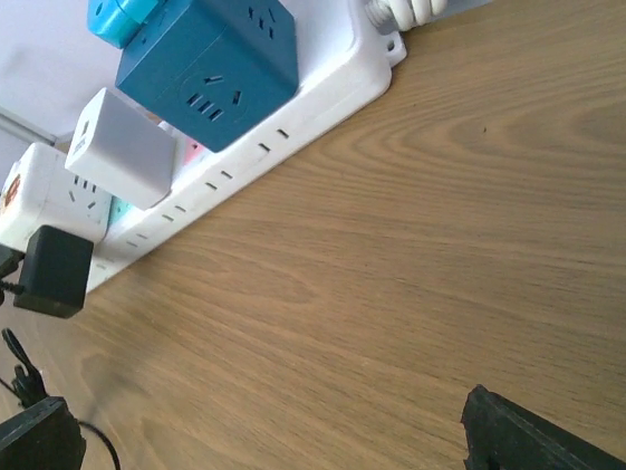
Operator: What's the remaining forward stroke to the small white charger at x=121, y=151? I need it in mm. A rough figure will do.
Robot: 176 millimeters
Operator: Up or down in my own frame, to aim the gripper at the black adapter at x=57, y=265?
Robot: down
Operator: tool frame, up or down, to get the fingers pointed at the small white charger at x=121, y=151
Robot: up
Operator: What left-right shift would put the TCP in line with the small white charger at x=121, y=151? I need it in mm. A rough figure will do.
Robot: 84 millimeters left
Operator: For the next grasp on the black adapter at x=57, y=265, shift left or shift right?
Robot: left
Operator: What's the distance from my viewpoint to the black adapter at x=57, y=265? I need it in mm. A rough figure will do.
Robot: 274 millimeters
